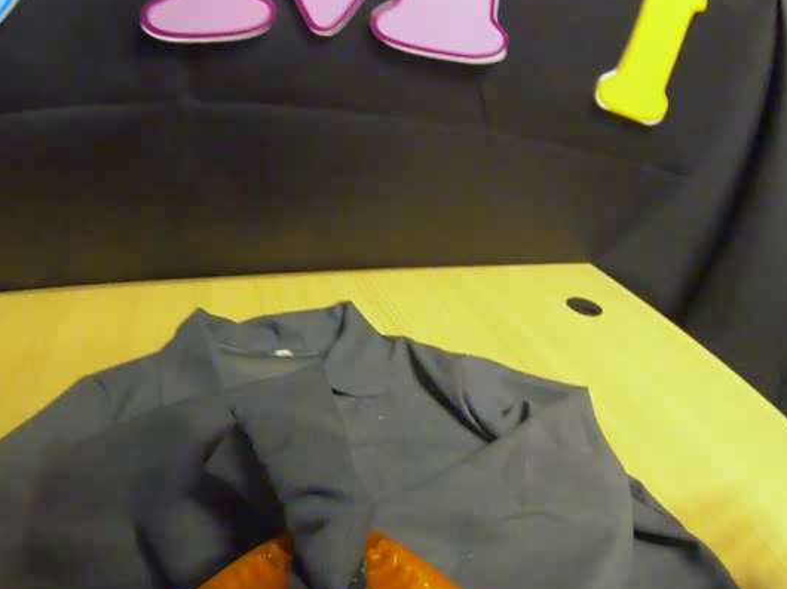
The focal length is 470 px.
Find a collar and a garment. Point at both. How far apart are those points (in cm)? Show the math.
Collar: at (334, 333), depth: about 49.2 cm
Garment: at (492, 474), depth: about 30.9 cm
Difference across the image: about 15.6 cm
Depth difference = 49.2 - 30.9 = 18.3 cm
Distance = sqrt(difference across the image^2 + depth difference^2) = sqrt(15.6^2 + 18.3^2) = 24.0 cm
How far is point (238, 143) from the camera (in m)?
0.443
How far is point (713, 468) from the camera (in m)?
0.366
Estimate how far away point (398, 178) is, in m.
0.512
